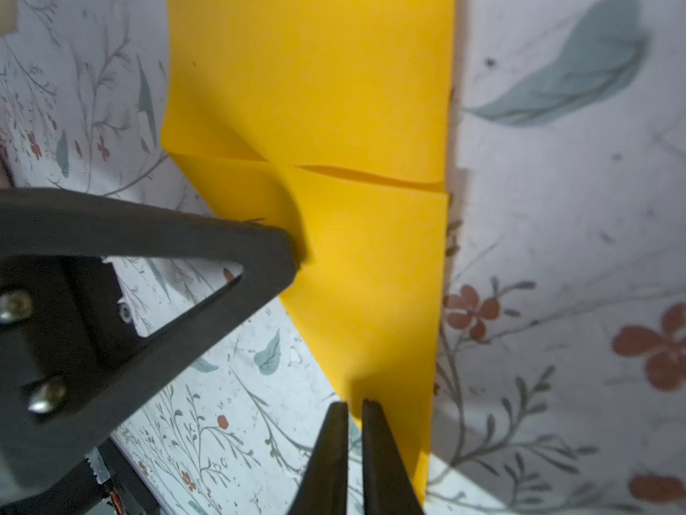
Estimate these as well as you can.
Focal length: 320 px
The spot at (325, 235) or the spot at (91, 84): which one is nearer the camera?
The spot at (325, 235)
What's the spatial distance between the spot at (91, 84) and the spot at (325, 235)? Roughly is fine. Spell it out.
One hundred forty-seven millimetres
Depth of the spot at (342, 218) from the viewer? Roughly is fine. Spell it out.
Eighty-five millimetres
